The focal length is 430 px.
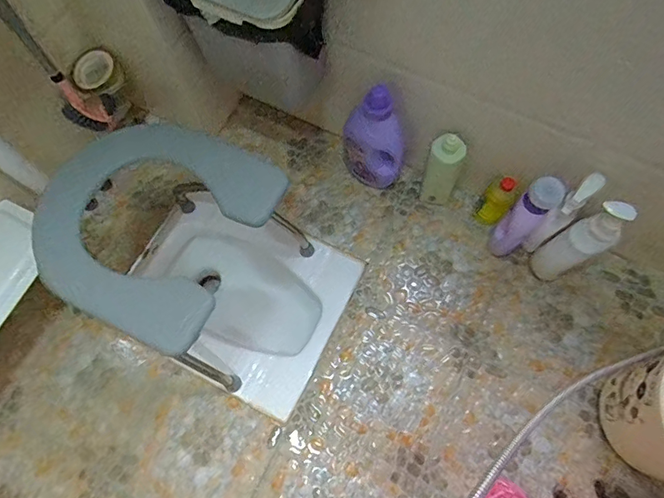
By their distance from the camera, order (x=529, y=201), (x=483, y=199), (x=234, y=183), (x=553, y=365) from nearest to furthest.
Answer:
(x=234, y=183) < (x=529, y=201) < (x=553, y=365) < (x=483, y=199)

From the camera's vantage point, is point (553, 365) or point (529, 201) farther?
point (553, 365)

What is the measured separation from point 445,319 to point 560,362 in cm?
27.5

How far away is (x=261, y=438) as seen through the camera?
97.1 centimetres

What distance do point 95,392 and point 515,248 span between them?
1.06m

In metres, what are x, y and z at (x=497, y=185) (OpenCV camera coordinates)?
(0.397, -0.153, 1.030)

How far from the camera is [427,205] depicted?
1.09 meters

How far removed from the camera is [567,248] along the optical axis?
97.2 centimetres

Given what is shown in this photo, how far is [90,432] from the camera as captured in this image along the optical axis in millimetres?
988

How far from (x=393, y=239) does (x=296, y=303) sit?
30.5 centimetres

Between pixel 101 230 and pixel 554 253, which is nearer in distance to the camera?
pixel 554 253

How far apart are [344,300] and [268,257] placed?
23.4cm

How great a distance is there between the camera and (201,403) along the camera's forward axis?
0.98m

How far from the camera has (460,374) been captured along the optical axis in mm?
1013

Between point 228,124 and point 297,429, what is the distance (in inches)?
30.72

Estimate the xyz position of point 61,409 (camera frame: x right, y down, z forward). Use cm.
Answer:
(-62.9, 37.4, 99.9)

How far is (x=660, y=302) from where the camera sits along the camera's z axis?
1021mm

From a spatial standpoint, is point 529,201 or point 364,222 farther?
point 364,222

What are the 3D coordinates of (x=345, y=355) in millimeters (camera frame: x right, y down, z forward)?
(31, 251, 1015)

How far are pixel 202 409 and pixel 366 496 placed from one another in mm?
407

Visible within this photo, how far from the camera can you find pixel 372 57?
2.949 ft

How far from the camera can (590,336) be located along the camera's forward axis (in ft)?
3.28

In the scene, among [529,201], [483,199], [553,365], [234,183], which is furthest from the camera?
[483,199]
